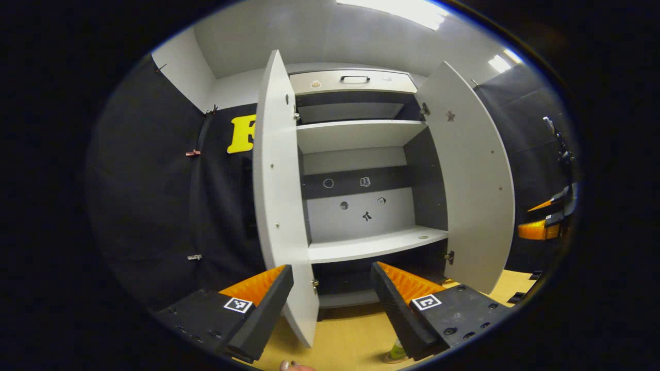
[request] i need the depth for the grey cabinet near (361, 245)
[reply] 53.3 cm
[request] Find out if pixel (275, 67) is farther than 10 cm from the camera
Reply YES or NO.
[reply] YES
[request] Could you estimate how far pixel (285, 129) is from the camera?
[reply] 35.7 cm
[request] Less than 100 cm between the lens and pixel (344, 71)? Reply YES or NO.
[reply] YES
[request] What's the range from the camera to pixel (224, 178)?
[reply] 85.3 cm
